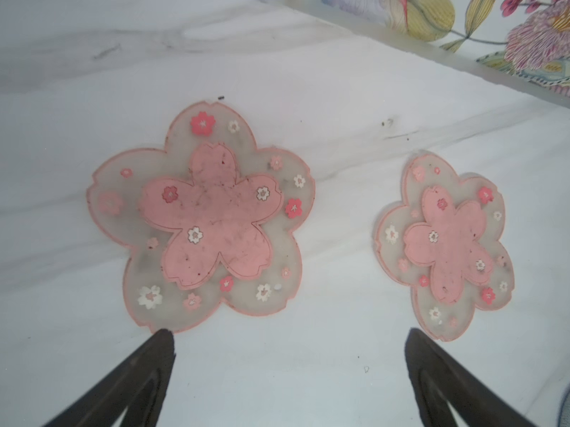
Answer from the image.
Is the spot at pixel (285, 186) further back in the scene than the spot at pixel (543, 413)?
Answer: no
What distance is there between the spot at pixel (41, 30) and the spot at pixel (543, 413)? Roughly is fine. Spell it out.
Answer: five hundred two millimetres
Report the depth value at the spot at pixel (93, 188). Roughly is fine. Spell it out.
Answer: one hundred fifty-seven millimetres
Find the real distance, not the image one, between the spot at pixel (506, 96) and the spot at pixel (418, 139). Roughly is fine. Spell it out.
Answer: one hundred forty-one millimetres
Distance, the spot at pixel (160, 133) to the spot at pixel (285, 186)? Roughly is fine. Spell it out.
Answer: ninety-nine millimetres
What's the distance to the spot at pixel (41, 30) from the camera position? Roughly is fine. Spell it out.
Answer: one hundred sixty-six millimetres
